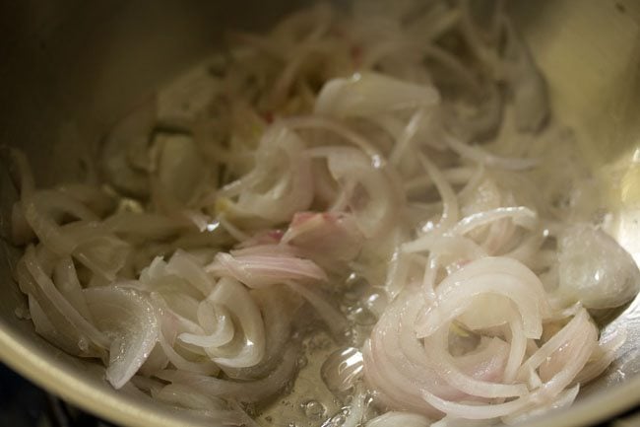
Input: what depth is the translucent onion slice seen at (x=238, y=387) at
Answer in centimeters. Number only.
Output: 41.8
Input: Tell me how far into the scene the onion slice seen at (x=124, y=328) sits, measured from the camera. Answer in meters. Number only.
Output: 0.417
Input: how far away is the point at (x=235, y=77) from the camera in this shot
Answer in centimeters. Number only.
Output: 54.5
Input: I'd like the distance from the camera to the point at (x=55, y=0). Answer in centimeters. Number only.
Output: 50.0
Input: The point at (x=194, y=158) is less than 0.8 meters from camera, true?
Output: Yes.
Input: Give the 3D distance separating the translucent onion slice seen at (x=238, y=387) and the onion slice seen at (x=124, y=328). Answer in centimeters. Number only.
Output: 4.6
